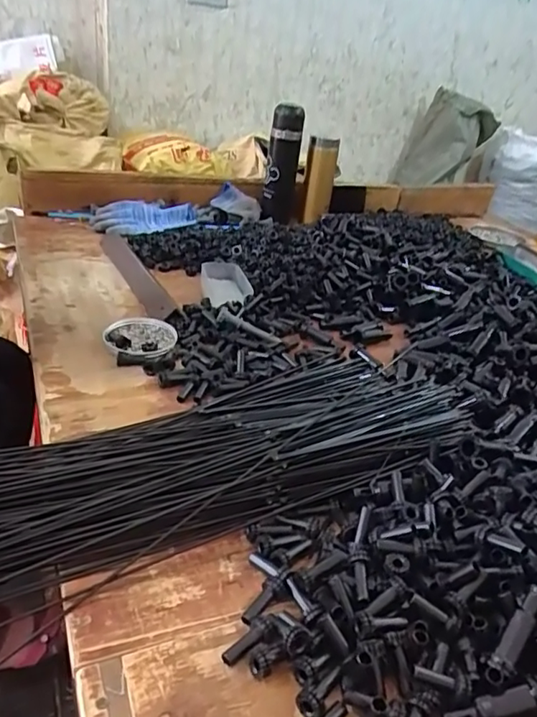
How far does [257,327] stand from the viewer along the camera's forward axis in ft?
2.494

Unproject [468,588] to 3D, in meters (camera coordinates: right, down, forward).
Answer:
(0.147, 0.169, 0.415)

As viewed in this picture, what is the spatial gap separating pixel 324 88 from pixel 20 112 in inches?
52.14

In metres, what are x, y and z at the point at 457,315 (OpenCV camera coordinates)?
(0.278, -0.063, 0.831)

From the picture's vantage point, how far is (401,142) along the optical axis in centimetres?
271.2

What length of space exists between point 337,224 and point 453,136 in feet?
5.895

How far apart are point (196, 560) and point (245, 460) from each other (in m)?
0.095

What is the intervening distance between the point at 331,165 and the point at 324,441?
793mm

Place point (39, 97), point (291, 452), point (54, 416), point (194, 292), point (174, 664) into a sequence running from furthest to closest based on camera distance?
1. point (39, 97)
2. point (194, 292)
3. point (54, 416)
4. point (291, 452)
5. point (174, 664)

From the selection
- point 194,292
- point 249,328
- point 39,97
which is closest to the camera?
point 249,328

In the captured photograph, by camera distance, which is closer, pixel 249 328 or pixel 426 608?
pixel 426 608

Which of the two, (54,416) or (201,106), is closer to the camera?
(54,416)

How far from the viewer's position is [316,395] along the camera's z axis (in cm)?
63.3

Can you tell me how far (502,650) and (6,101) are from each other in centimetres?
213.9

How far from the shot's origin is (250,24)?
2432 millimetres

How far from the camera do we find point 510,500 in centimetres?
46.2

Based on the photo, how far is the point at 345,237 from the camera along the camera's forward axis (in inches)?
40.48

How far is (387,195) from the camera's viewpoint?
1302 millimetres

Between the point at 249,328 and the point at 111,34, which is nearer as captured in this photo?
the point at 249,328

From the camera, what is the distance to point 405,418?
0.579 meters

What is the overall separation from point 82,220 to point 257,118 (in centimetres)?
181.2

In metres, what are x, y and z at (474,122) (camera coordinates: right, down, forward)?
(0.904, -1.032, 2.471)

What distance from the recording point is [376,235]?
1062 millimetres
